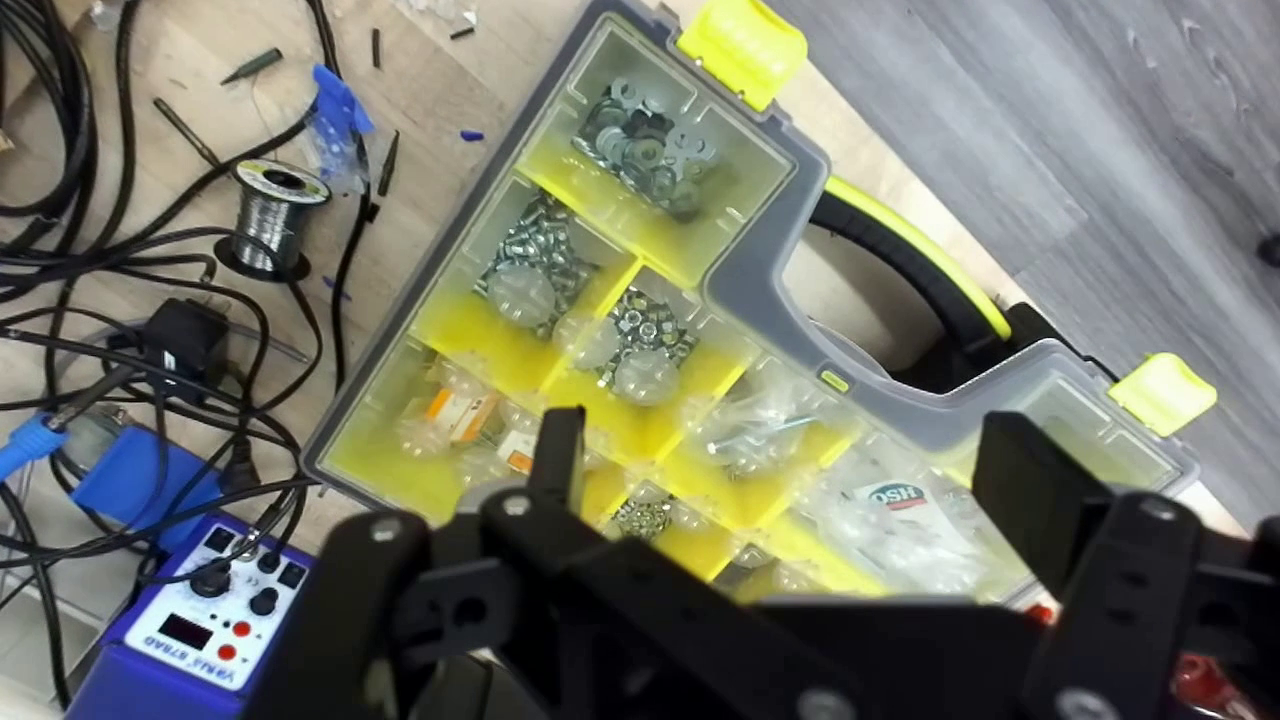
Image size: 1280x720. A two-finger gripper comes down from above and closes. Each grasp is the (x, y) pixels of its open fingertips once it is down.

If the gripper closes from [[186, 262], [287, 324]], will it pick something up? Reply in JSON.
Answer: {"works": false, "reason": "misses"}

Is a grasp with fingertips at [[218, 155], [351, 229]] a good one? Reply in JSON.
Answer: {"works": true}

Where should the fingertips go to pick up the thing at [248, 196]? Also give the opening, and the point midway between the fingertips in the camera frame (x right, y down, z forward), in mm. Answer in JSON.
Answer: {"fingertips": [[238, 146], [343, 213]], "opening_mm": 69, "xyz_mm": [-214, -110, 445]}

